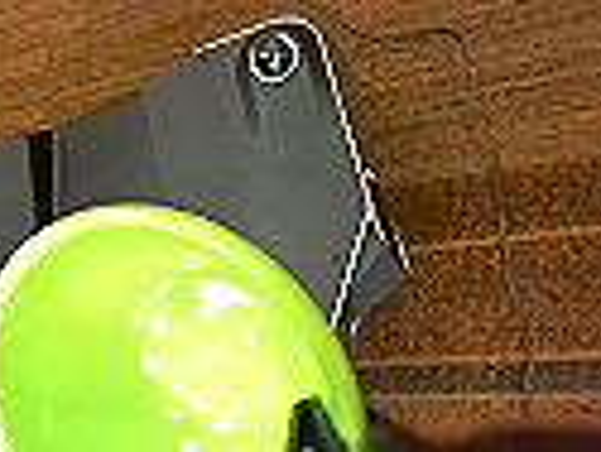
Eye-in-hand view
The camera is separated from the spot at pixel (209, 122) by 49.3 cm.
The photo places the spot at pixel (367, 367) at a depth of 71.3 cm.
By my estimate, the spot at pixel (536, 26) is 67.4 cm from the camera.
